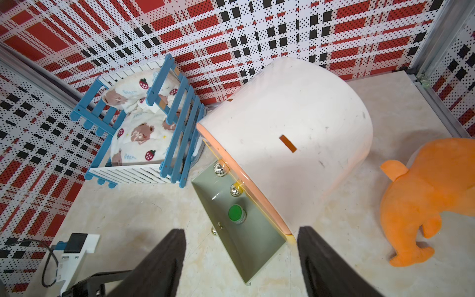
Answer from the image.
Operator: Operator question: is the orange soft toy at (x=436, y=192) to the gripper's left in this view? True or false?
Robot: false
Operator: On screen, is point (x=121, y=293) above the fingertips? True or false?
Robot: false
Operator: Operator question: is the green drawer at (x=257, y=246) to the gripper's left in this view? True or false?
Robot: false
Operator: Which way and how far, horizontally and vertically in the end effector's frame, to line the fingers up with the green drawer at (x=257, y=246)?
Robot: 37 mm right, 253 mm down
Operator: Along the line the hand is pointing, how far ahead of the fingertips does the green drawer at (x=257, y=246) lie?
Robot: about 168 mm
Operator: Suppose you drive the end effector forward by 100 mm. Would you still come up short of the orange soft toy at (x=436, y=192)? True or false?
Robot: true
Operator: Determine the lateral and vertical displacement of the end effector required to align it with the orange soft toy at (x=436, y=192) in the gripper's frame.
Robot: 307 mm right, 90 mm down
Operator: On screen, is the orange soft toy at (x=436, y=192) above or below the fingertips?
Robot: above
